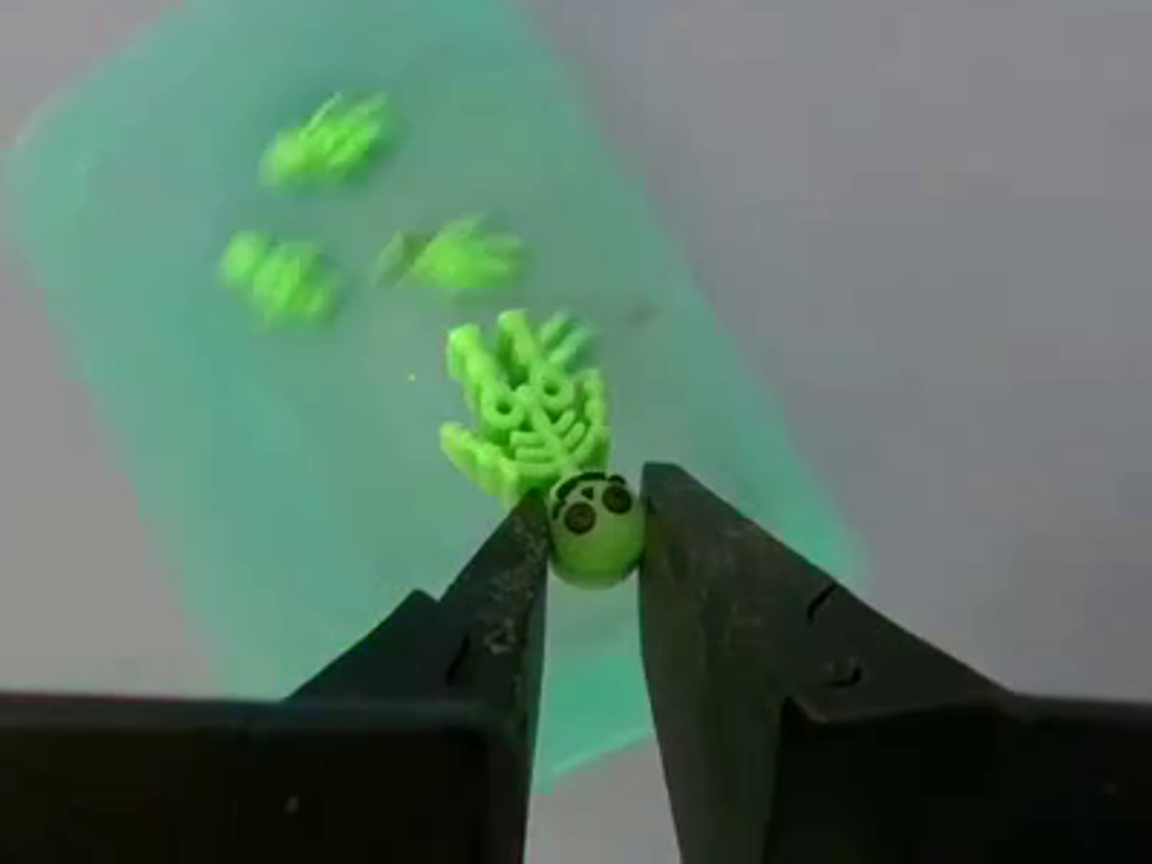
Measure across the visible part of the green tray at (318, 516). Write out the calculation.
True span ≈ 17.4 cm
Edge pixels: (139, 496), (640, 195)
Span in the image = √((640 - 139)² + (496 - 195)²) = 584 px
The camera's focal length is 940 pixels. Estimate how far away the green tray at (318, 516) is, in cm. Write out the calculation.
Distance from the camera = focal length × true span / span in the image = 940 × 17.4 / 584 = 28.0 cm
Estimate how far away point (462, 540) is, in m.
0.25
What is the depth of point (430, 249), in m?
0.26
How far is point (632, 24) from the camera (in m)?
0.24
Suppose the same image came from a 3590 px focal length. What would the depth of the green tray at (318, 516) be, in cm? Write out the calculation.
Distance from the camera = focal length × true span / span in the image = 3590 × 17.4 / 584 = 107.0 cm
